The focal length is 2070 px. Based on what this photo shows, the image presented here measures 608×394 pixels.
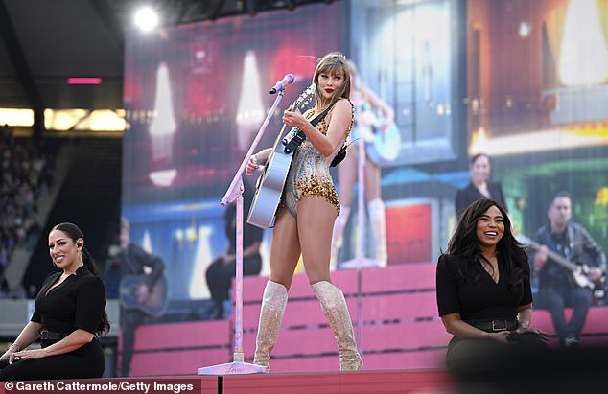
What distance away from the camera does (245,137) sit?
910 inches

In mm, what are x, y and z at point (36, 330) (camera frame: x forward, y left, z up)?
(8031, 1034, -516)

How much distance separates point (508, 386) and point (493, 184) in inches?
745

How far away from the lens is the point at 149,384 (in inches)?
246

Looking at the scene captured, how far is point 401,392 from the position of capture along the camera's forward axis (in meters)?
5.99

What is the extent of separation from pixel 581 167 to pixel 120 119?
61.2ft

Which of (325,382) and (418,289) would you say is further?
(418,289)

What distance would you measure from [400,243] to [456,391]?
63.9ft

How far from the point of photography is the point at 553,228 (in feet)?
66.2

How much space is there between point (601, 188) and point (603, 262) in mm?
795

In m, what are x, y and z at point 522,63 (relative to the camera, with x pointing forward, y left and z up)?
(21.03, -2.21, 1.35)

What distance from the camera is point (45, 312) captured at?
779cm

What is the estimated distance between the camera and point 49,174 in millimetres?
37625

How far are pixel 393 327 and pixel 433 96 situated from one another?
2.43 m

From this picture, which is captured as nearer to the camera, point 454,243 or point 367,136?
point 454,243

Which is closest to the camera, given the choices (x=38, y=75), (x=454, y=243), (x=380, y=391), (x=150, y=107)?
(x=380, y=391)

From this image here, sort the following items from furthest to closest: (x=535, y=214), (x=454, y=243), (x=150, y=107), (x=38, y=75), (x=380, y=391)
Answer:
(x=38, y=75)
(x=150, y=107)
(x=535, y=214)
(x=454, y=243)
(x=380, y=391)

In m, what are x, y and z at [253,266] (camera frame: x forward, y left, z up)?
(22.33, 0.54, -0.74)

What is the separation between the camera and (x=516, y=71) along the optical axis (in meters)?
21.0

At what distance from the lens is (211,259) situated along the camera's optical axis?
2312 cm

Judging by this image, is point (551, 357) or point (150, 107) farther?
point (150, 107)

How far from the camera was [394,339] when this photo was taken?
68.3 feet

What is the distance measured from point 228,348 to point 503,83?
4.32m
